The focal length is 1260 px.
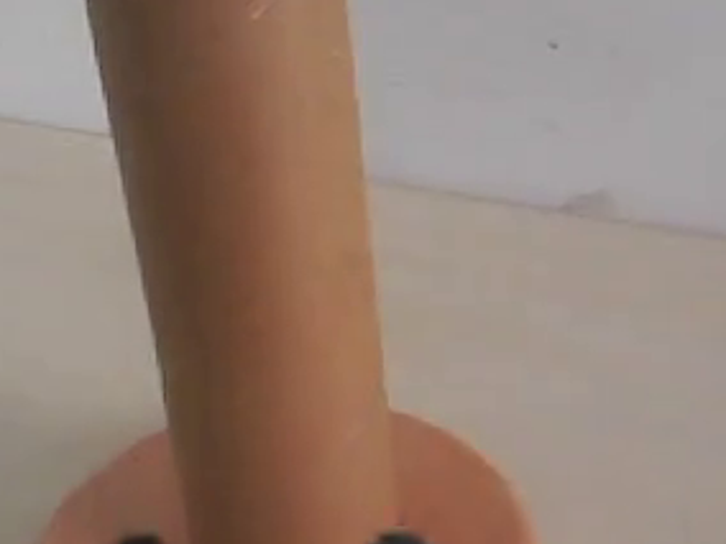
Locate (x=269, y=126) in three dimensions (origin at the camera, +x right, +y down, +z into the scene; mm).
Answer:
(-18, -27, 236)

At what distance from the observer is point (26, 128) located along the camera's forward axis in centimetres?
63.3

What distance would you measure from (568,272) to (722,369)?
7.8 centimetres

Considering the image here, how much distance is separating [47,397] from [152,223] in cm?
17.3

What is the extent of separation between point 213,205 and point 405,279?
0.720 feet

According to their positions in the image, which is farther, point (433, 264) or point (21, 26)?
point (21, 26)

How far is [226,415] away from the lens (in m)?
0.269

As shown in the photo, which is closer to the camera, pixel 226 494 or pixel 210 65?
pixel 210 65

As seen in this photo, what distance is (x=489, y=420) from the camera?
375 millimetres

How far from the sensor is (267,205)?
243 mm

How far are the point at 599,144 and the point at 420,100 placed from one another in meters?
0.075

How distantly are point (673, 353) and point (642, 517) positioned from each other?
3.26 inches

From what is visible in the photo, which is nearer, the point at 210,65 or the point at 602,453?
the point at 210,65

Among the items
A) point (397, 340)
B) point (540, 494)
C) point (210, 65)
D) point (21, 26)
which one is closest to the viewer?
point (210, 65)

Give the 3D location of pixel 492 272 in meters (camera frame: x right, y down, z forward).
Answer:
(0.046, 0.000, 0.458)

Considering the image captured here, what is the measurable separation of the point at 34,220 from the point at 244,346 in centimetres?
30.1

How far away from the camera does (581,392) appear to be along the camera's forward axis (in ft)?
1.262

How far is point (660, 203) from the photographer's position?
18.81 inches

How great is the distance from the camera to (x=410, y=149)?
0.524 meters

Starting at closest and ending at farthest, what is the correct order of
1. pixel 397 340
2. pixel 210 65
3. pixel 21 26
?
pixel 210 65
pixel 397 340
pixel 21 26

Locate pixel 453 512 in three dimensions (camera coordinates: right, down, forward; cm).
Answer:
(2.3, 6.2, 32.4)

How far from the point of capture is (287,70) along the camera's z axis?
0.233 metres

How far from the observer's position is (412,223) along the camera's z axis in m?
0.497
